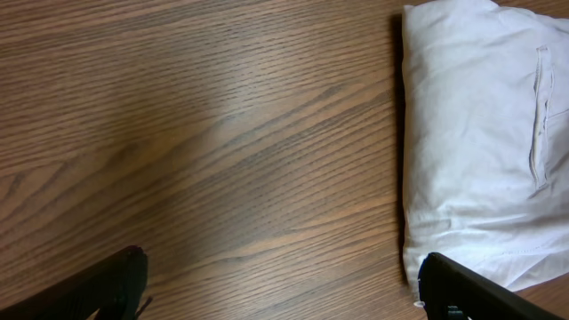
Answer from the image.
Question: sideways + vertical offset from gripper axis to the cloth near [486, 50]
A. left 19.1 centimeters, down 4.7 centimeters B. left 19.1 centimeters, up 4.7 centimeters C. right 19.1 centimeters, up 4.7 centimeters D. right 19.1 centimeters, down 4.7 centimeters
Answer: C

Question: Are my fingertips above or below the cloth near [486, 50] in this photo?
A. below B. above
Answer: A

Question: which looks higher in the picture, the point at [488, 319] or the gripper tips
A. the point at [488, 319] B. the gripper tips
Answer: B

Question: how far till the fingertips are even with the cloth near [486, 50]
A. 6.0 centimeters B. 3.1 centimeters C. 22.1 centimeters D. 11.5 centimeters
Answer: C

